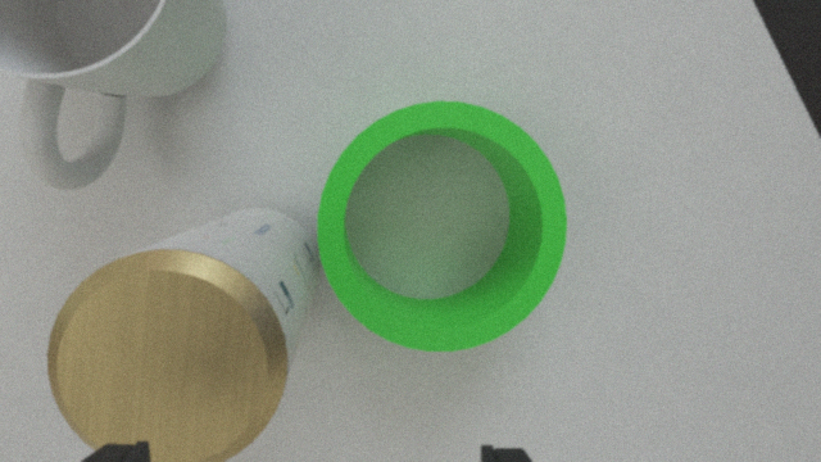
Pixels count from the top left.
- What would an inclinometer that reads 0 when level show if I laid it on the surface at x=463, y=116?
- ~0 deg
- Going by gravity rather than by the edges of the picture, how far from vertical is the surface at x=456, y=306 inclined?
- ~0 deg
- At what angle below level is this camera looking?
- ~81 deg
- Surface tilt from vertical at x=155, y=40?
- ~1 deg
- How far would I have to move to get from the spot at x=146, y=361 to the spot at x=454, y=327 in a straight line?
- ~12.2 cm
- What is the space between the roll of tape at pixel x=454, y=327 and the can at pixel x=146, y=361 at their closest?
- ~0.5 cm
